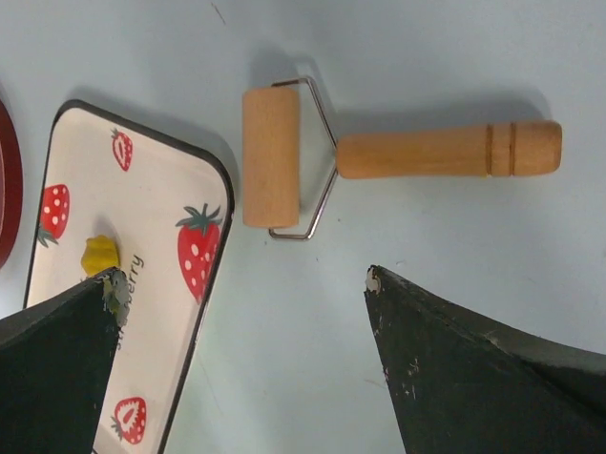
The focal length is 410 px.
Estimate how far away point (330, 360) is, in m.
0.30
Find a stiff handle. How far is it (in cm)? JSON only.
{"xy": [497, 149], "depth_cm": 20.8}
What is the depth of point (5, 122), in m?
0.52
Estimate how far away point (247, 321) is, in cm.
33.7
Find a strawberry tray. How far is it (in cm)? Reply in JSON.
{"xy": [137, 189], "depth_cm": 39.7}
